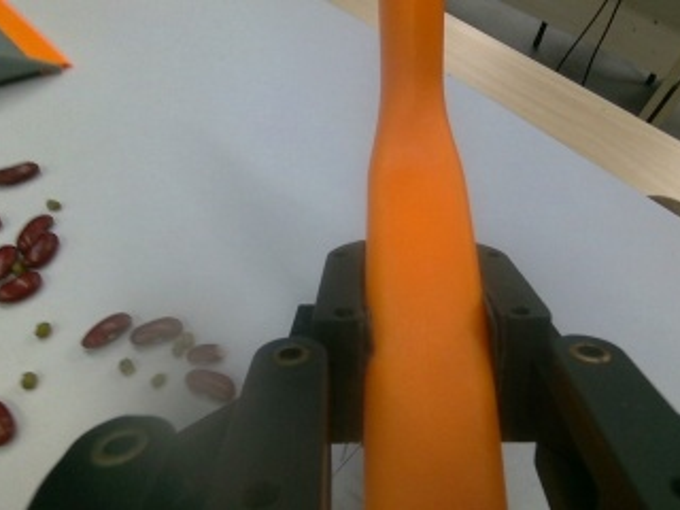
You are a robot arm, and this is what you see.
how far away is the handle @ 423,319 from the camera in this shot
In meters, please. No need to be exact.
0.08 m
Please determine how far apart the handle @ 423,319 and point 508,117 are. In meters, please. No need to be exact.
0.21 m
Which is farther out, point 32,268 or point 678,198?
point 678,198
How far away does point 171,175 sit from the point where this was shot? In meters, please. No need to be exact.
0.21 m
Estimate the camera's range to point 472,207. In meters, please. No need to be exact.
0.21 m
